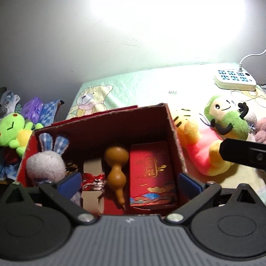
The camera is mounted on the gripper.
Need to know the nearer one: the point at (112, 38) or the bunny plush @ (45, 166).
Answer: the bunny plush @ (45, 166)
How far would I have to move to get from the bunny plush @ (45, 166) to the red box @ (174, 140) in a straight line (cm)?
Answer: around 21.7 cm
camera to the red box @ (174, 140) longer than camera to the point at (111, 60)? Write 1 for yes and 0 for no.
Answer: 0
